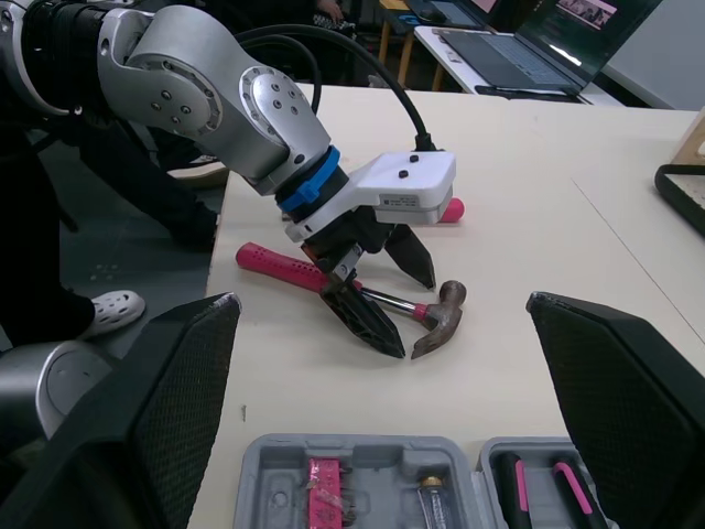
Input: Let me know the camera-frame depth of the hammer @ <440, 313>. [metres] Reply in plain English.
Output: Roughly 0.311 m.
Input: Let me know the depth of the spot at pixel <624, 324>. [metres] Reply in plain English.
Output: Roughly 0.073 m.
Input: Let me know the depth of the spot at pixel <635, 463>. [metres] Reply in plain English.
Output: Roughly 0.066 m.
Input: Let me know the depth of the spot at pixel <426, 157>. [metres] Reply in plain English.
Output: Roughly 0.266 m.
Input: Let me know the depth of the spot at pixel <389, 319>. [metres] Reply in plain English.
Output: Roughly 0.302 m.
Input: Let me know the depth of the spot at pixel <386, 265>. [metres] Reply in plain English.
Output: Roughly 0.364 m.
